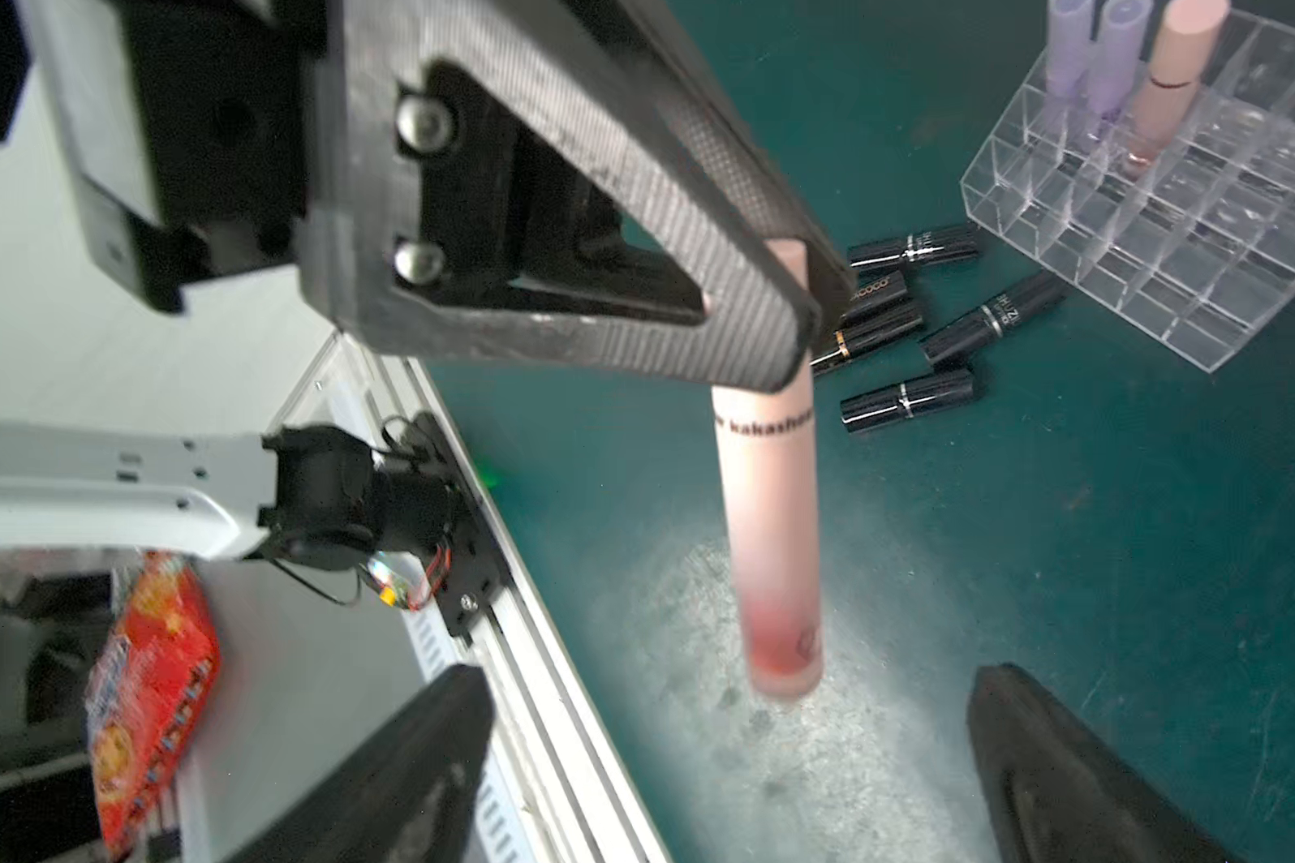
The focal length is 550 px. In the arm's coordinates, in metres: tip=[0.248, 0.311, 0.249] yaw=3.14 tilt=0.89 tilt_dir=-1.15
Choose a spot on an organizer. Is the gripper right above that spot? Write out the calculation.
Organizer: pixel (1189, 309)
Where the gripper would land: (794, 672)
Error right in the image ≈ 0.141 m
Error up in the image ≈ 0.139 m
Image right, in the arm's axes = (cos(yaw), sin(yaw)) = (cos(3.14), sin(3.14)) = (-1.000, 0.002)
Image up, in the arm's axes = (-sin(yaw), cos(yaw)) = (-0.002, -1.000)
Move = error right × image right + error up × image up = 0.141 × (-1.000, 0.002) + 0.139 × (-0.002, -1.000) = (-0.141, -0.139) m
Target = tip + move = (0.248, 0.311) + (-0.141, -0.139) = (0.107, 0.172) m
Length of the move = √((-0.141)² + (-0.139)²) = 0.198 m
Lined up (within 0.02 m)? 0.198 ≥ 0.02, so no
